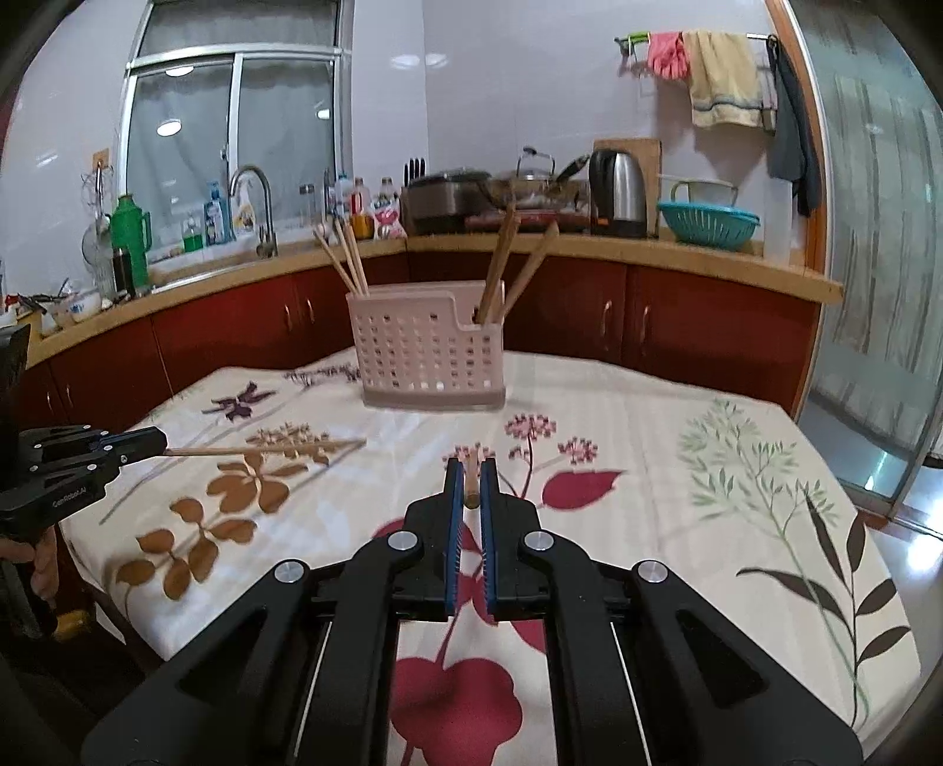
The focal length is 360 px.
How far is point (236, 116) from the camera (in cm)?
100.4
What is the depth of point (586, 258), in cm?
67.8
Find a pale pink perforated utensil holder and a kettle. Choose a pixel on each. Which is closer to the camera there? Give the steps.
Pale pink perforated utensil holder: pixel (424, 355), depth ~ 42.4 cm
Kettle: pixel (617, 182), depth ~ 70.9 cm
Compare the depths: 42.4 < 70.9
Answer: pale pink perforated utensil holder
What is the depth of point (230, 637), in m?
0.042
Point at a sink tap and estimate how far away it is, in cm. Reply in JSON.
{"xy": [266, 248], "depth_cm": 112.6}
